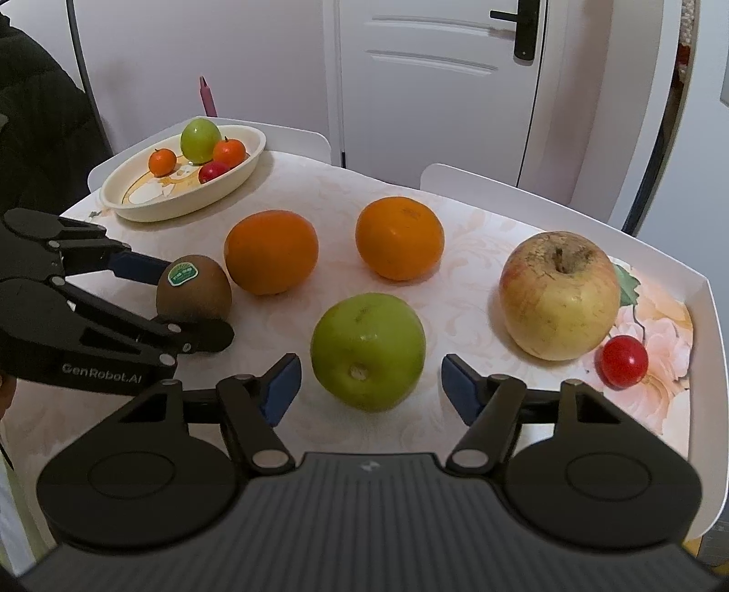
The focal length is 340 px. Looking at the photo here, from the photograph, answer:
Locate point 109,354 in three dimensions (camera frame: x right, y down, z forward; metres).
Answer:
(-0.093, 0.026, 0.094)

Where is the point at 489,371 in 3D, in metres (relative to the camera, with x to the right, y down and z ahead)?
(0.067, 0.049, 0.176)

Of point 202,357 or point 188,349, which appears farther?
point 202,357

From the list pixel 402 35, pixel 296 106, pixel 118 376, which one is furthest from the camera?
pixel 296 106

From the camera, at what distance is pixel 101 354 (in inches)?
3.60

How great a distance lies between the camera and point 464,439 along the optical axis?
2.55 inches

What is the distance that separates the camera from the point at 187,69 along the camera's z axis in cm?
73.7

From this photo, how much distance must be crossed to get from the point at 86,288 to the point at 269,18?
3.605 ft

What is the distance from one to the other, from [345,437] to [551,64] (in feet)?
3.573

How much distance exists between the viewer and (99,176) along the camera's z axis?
1.098 feet

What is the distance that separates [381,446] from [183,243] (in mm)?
229

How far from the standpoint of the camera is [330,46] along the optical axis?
1.101 m

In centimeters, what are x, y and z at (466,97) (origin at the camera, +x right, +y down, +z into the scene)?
(33.0, -62.3, 98.6)

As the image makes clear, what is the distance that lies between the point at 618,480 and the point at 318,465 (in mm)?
57

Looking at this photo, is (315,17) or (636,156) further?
(315,17)

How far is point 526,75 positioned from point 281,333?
106.2 cm

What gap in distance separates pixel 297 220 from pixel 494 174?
1.093 meters

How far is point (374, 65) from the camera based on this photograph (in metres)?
1.086

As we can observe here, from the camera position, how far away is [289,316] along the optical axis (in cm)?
20.5

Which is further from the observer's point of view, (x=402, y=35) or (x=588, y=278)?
(x=402, y=35)

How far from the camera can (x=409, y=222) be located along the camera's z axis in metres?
0.205

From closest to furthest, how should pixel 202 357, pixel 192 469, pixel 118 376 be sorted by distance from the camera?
pixel 192 469
pixel 118 376
pixel 202 357

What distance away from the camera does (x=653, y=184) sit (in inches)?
9.02
